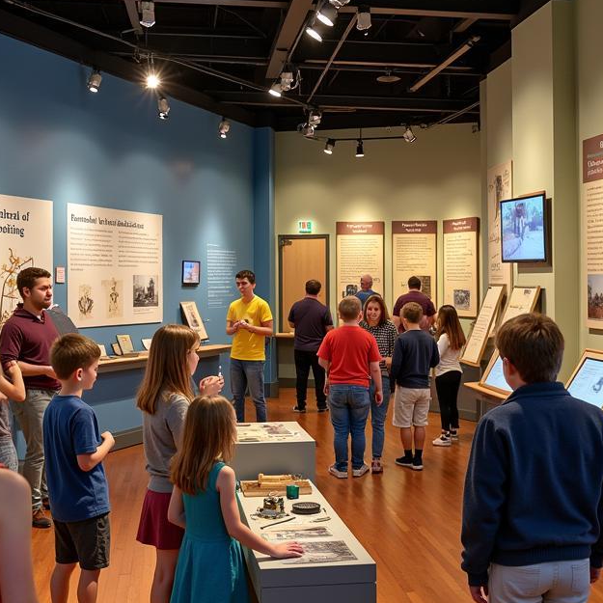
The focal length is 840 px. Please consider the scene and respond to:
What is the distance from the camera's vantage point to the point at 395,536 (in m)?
5.62

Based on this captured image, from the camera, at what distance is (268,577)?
3007mm

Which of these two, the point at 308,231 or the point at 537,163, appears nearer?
the point at 537,163

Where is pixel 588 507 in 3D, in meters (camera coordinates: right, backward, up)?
(0.85, -2.46, -0.61)

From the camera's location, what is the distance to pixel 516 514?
7.90 ft

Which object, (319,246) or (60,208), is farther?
(319,246)

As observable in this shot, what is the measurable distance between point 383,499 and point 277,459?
2.47 metres

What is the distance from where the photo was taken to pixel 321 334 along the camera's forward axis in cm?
1093

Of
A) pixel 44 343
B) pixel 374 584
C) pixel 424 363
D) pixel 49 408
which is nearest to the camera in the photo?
pixel 374 584

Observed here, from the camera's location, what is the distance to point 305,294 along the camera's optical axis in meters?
13.3

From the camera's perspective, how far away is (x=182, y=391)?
3.49m

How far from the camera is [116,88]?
915 cm

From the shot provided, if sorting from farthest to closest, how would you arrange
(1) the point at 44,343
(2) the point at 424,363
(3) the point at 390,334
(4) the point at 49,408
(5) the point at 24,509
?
(3) the point at 390,334, (2) the point at 424,363, (1) the point at 44,343, (4) the point at 49,408, (5) the point at 24,509

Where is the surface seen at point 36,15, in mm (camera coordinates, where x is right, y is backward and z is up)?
(-2512, -8079, 2691)

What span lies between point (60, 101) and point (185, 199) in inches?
104

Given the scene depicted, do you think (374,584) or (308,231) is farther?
(308,231)

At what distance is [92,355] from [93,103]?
5702 mm

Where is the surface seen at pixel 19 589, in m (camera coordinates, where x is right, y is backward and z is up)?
(-0.56, -1.61, -0.57)

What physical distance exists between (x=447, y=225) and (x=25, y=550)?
11.9 meters

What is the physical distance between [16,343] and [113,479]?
7.31 feet

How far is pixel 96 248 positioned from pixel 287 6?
3136 millimetres

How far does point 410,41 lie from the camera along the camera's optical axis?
10.2 meters

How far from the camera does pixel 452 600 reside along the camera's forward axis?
4446 millimetres
